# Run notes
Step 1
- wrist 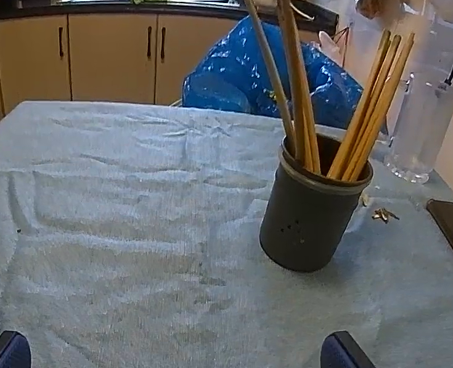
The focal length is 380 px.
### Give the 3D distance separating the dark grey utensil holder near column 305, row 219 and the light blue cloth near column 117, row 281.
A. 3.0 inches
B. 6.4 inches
B.

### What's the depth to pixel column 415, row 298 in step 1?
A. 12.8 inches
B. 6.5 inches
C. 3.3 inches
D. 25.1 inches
A.

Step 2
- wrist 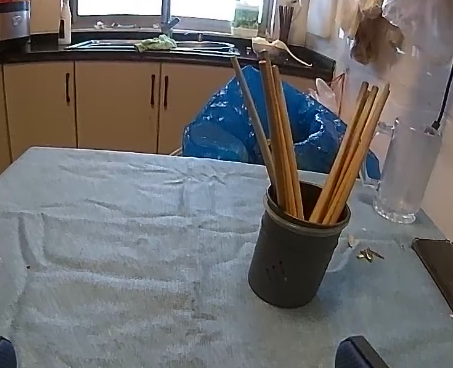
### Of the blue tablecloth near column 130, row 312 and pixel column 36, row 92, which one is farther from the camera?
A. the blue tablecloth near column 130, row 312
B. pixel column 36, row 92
B.

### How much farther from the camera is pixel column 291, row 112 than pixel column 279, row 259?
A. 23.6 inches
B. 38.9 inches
A.

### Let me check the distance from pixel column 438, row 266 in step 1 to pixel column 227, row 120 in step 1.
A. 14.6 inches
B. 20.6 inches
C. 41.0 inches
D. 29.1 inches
A.

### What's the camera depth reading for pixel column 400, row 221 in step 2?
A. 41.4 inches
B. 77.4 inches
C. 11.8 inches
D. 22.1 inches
D.

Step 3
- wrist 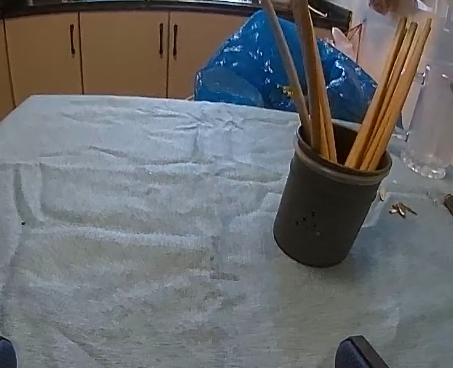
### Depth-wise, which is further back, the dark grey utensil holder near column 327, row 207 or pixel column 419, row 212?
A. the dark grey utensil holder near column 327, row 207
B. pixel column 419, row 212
B.

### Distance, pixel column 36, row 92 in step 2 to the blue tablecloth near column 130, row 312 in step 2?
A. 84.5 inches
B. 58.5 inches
B.

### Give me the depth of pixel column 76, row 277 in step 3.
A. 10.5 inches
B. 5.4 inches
A.

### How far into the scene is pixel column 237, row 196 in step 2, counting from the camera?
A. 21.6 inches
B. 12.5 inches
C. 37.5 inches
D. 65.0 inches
A.

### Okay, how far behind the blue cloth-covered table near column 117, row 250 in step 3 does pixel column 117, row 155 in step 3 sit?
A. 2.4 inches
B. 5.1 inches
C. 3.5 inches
B.

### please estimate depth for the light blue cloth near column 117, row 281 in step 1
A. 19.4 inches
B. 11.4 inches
B.

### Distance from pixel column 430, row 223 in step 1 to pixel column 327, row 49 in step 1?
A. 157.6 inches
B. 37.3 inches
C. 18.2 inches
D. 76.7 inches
B.

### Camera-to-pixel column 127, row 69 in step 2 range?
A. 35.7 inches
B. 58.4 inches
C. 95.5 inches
B.

